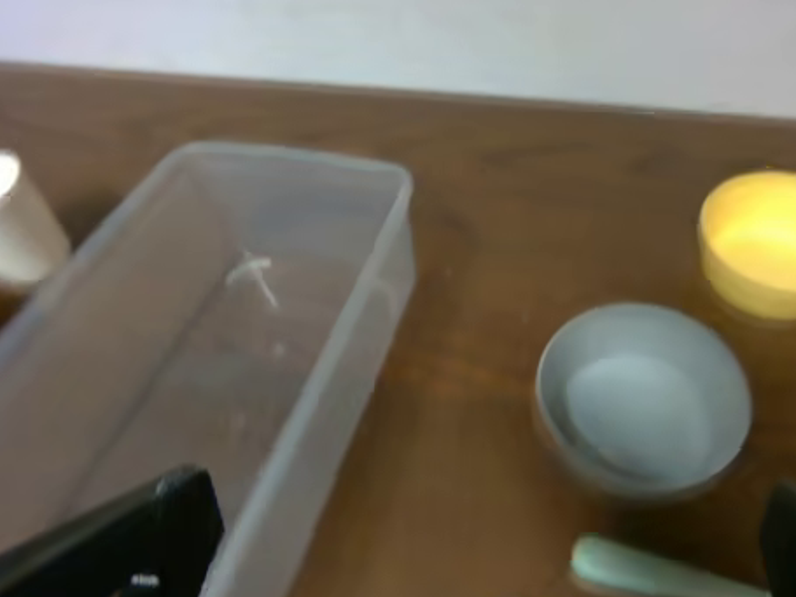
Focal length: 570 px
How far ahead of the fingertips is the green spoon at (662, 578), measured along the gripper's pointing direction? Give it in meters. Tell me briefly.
About 0.146 meters.
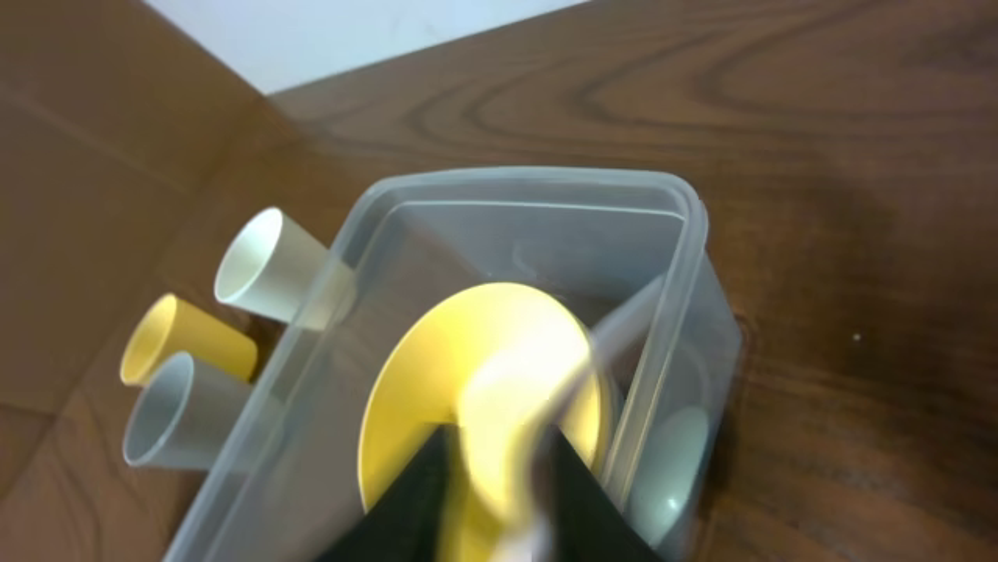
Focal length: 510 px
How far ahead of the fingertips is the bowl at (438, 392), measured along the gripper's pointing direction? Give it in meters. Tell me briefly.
About 0.129 meters.
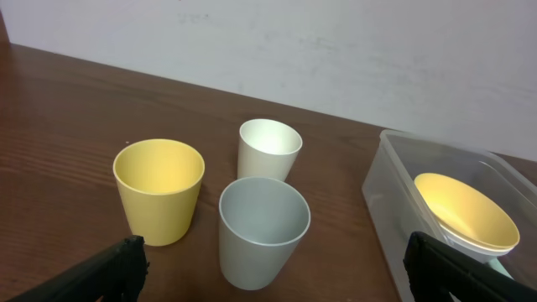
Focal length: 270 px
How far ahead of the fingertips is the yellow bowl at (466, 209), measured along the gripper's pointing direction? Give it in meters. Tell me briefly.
About 0.217 meters.
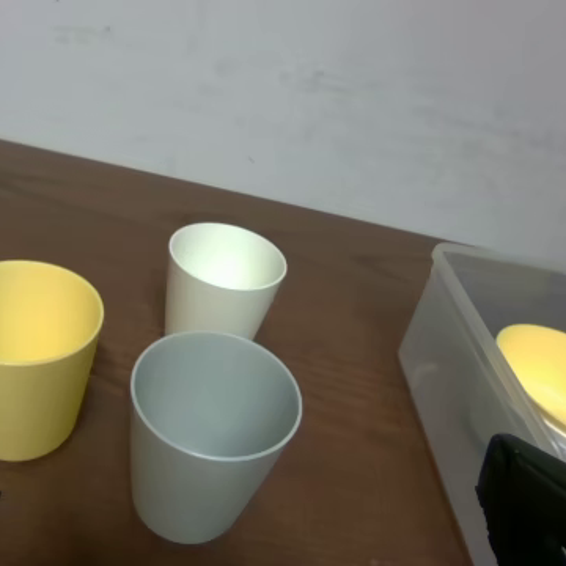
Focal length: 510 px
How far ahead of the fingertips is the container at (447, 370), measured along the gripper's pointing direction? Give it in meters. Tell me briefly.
About 0.193 meters.
